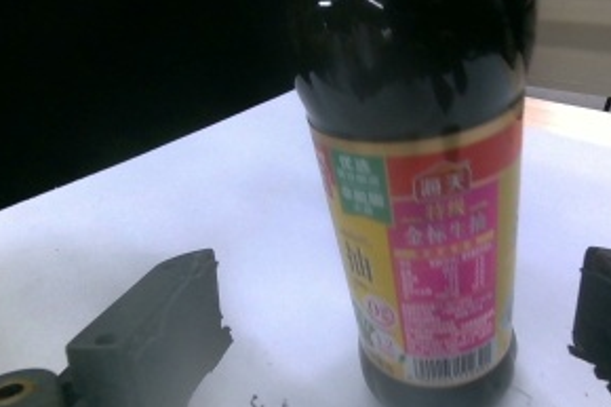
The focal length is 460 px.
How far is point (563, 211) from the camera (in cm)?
29.7
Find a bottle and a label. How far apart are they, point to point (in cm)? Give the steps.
Bottle: at (414, 57), depth ≈ 10.1 cm
Label: at (422, 195), depth ≈ 12.2 cm
Difference across the image ≈ 2.8 cm
Depth difference = 12.2 − 10.1 = 2.1 cm
Straight-line distance = √(difference across the image² + depth difference²) = √(2.8² + 2.1²) = 3.5 cm
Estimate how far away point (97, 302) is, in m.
0.302
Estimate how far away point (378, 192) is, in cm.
12.4
